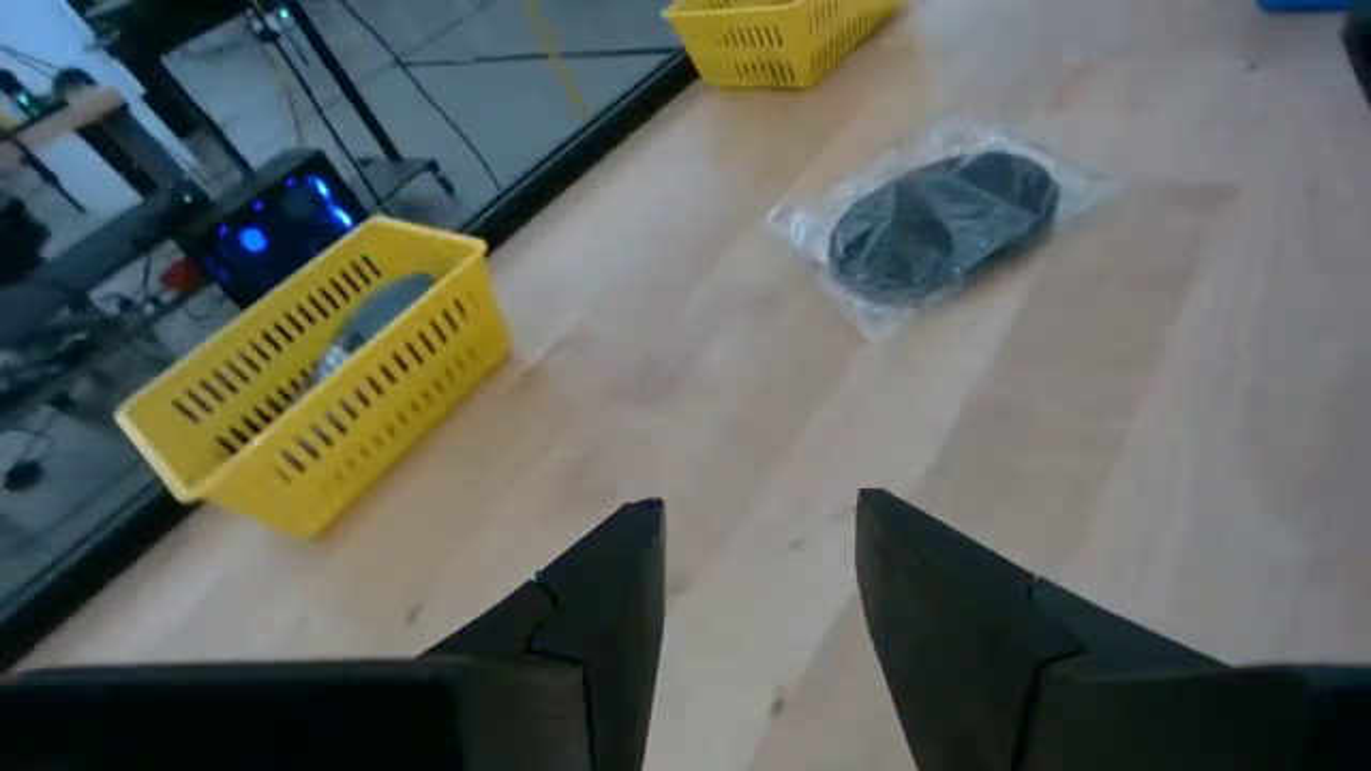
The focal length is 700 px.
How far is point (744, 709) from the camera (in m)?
0.182
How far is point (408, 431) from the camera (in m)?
0.306
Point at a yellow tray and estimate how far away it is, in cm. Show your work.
Position in the image: (264, 446)
Edge pixels: (180, 498), (486, 267)
Apparent size = √((486 − 180)² + (498 − 267)²) = 383 px
Physical size ≈ 14.4 cm
Distance = focal length × physical size / apparent size = 700 × 14.4 / 383 = 26.3 cm
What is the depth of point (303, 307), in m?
0.340
